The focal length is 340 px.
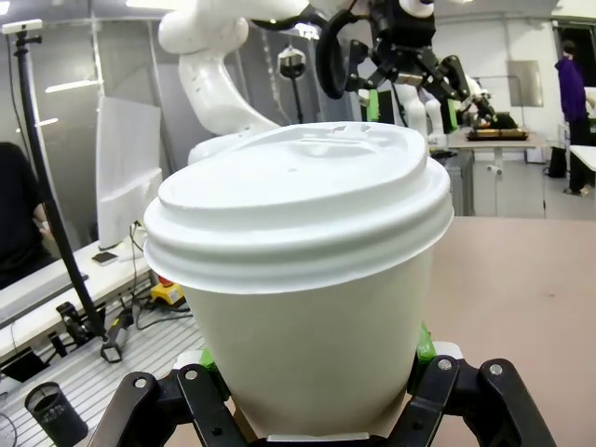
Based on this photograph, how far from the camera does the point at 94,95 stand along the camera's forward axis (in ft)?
7.642

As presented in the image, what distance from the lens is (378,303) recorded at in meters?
0.069

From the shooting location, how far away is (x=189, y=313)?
0.810 meters

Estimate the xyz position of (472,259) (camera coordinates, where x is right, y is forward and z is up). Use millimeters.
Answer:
(297, 523, -49)

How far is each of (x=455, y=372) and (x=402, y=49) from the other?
356 mm

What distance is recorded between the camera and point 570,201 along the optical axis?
2.646 meters

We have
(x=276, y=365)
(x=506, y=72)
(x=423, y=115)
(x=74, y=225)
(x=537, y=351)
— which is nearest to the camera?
(x=276, y=365)

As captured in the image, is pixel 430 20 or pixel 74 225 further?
pixel 74 225

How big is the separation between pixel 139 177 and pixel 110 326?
0.481 m

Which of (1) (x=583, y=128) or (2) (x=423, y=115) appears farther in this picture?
(1) (x=583, y=128)

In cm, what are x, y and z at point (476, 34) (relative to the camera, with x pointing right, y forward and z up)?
(290.8, 433.0, 320.0)

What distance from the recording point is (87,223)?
2397mm

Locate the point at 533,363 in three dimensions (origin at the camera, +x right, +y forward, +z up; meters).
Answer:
(0.249, 0.277, -0.141)

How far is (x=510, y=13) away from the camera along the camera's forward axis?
12.333 ft

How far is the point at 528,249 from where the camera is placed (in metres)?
0.505

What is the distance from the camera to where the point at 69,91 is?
7.030 feet

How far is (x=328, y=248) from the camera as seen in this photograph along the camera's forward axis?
0.199 feet

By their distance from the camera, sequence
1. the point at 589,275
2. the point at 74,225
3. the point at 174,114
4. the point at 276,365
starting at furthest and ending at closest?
the point at 174,114
the point at 74,225
the point at 589,275
the point at 276,365

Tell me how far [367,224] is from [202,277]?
0.112 feet

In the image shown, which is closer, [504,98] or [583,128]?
[583,128]

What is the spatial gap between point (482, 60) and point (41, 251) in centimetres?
596.7

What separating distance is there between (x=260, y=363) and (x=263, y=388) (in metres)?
0.012

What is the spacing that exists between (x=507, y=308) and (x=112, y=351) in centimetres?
75.1
